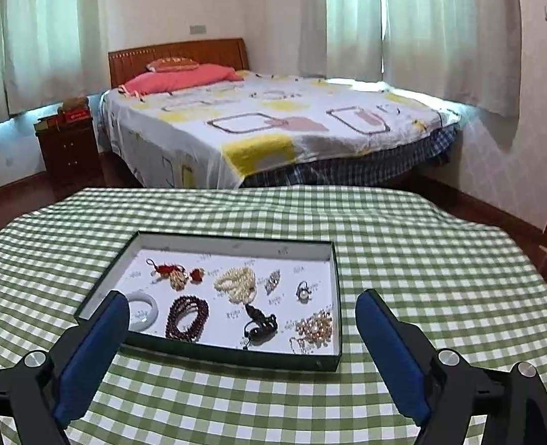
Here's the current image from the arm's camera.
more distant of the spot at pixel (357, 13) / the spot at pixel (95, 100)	The spot at pixel (95, 100)
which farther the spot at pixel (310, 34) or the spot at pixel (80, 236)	The spot at pixel (310, 34)
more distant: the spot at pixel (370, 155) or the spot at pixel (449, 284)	The spot at pixel (370, 155)
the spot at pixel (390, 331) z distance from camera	9 cm
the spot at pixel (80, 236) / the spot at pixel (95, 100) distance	214 cm
